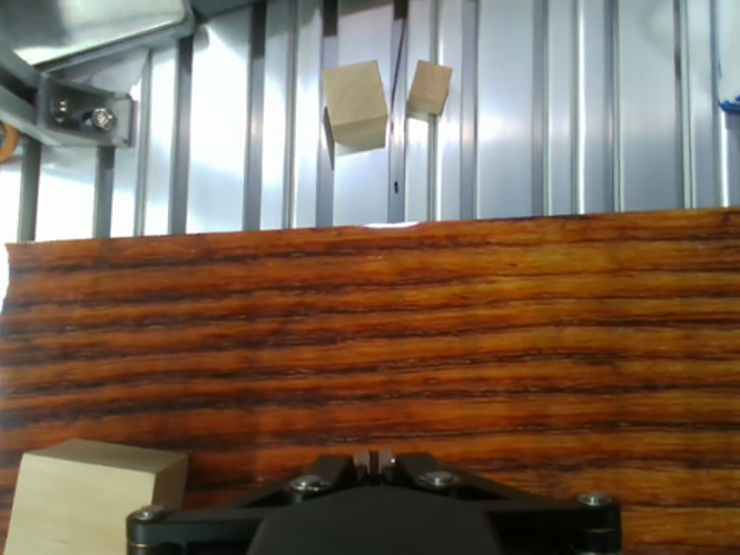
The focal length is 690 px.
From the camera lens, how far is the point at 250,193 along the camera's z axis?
38.7 centimetres

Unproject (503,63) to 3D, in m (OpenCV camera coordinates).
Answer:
(0.076, -0.121, 0.393)

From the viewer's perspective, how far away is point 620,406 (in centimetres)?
37.4

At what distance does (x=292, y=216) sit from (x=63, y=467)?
0.544ft

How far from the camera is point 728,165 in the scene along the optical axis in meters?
0.387

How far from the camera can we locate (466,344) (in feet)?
1.239

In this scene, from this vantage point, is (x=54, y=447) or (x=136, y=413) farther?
(x=136, y=413)

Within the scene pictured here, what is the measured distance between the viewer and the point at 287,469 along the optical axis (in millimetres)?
373

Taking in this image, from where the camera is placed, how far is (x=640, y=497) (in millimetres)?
370

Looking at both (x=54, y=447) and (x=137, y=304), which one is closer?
(x=54, y=447)

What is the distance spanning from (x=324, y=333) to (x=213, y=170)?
0.110m

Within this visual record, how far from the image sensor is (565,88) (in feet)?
1.285

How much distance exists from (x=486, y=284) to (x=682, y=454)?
13.8cm

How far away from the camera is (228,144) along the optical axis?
389 millimetres

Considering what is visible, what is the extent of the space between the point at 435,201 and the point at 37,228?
0.715ft

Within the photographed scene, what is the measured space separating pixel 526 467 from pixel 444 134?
0.615ft

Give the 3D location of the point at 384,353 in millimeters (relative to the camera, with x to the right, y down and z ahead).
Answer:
(8, 41, 377)

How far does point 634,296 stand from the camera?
37.9 cm

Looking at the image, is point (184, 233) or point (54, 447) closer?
point (54, 447)

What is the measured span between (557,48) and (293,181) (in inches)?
6.60

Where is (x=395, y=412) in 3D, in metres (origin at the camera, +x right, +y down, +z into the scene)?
(0.014, 0.073, 0.375)
